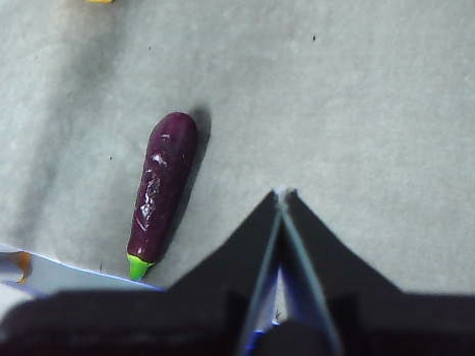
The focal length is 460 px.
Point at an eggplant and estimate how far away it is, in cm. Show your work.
Pixel: (172, 139)
Edge pixels: (135, 279), (181, 112)
Apparent span = √((181 - 135)² + (279 - 112)²) = 173 px
Actual span ≈ 17.0 cm
Distance = focal length × actual span / apparent span = 460 × 17.0 / 173 = 45.2 cm
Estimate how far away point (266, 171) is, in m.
0.429
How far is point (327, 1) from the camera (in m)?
0.441
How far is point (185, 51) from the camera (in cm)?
51.3
